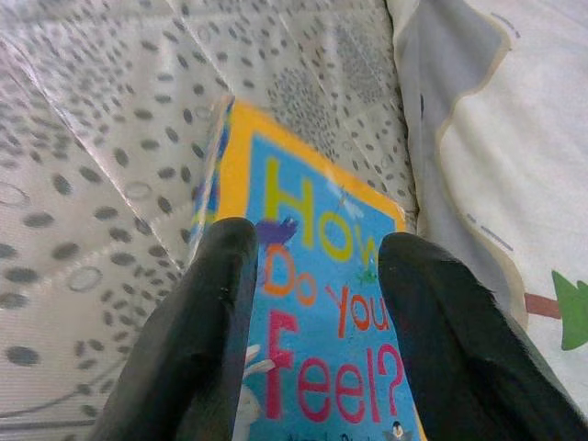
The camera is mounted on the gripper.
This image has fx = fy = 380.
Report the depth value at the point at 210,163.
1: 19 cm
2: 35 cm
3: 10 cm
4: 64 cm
1: 19 cm
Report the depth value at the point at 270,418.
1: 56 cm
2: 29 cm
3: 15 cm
3: 15 cm
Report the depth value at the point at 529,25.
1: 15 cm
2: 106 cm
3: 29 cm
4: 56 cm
3: 29 cm
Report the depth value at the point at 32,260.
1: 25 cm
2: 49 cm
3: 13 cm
3: 13 cm
